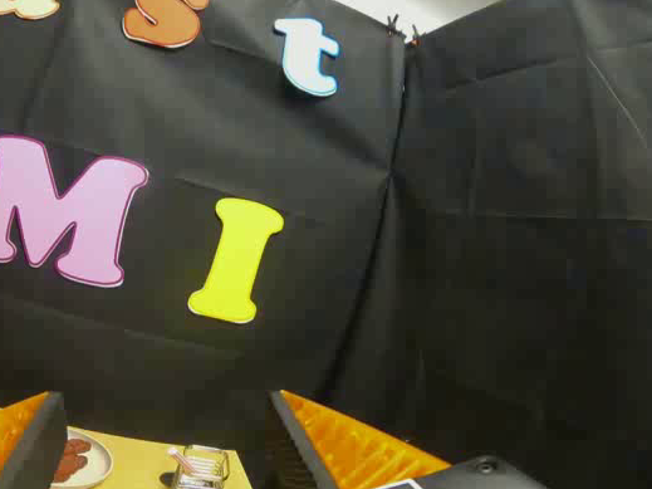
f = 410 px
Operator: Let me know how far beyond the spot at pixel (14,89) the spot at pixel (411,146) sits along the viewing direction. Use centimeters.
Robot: 45.7 centimeters
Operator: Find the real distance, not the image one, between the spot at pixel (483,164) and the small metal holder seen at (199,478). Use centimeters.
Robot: 89.0 centimeters
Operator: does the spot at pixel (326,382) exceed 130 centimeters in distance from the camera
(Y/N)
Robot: N
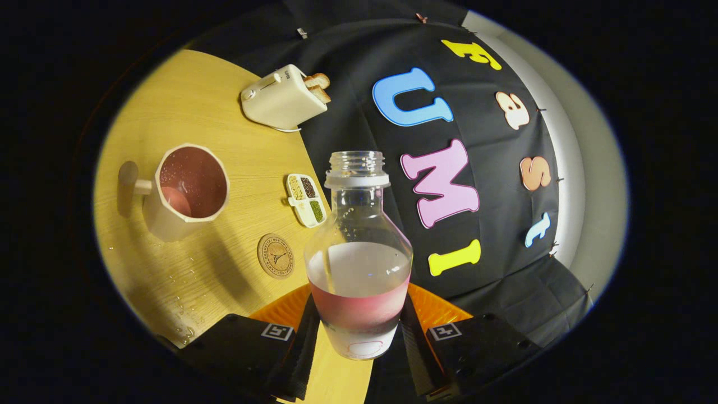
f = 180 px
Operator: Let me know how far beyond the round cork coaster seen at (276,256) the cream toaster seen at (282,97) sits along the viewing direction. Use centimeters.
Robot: 4.3 centimeters
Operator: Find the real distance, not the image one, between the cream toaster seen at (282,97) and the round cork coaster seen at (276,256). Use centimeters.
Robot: 39.8 centimeters
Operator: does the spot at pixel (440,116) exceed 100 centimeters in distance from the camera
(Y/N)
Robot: N
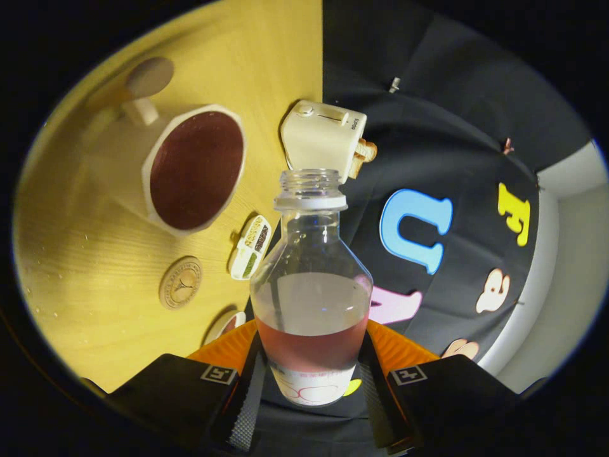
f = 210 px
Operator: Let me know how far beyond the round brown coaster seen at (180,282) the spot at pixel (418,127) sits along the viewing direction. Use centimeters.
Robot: 57.7 centimeters
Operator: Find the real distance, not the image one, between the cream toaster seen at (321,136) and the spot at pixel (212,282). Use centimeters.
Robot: 38.7 centimeters
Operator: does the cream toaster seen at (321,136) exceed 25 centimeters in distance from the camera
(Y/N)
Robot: Y
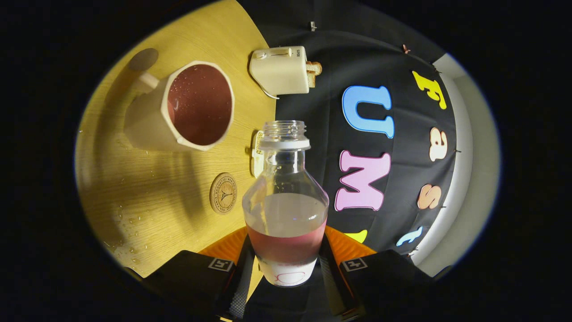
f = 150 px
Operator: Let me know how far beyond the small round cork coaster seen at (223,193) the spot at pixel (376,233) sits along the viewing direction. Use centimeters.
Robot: 48.7 centimeters
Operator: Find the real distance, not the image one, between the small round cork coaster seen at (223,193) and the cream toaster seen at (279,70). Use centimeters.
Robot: 39.2 centimeters
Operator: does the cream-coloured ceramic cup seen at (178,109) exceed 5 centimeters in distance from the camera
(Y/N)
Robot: Y
